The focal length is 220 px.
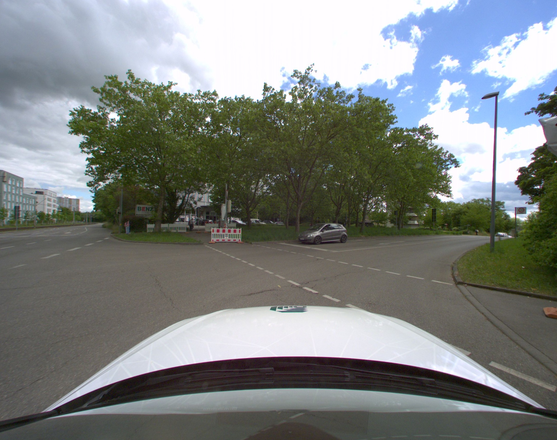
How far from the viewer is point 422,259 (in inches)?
378

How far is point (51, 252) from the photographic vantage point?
11275 mm

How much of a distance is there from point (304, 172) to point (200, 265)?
37.9 ft

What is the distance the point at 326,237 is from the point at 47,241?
2142 cm

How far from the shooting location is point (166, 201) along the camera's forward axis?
101 ft

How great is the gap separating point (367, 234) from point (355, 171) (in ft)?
26.8

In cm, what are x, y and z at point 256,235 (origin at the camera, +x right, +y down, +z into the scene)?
(-176, 127, 1808)

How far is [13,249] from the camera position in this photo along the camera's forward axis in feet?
42.3

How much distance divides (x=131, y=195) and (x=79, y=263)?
30469 millimetres

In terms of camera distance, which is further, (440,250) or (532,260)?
(440,250)

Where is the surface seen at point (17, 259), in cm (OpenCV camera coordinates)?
(-1049, 155, 934)

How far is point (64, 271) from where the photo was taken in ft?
22.3

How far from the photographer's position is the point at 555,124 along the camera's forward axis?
2725 mm

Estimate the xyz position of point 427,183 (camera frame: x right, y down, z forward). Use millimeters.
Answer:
(21449, -5132, 31269)

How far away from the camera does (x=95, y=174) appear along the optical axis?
21.7 metres

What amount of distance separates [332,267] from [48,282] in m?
7.86

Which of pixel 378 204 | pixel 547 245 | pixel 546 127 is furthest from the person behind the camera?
pixel 378 204

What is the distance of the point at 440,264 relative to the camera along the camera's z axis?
840cm

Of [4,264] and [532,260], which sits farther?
[4,264]

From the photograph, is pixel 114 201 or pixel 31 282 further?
pixel 114 201

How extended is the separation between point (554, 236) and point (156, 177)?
101 ft

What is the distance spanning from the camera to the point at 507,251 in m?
10.5

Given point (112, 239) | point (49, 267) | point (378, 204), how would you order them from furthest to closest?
point (378, 204)
point (112, 239)
point (49, 267)
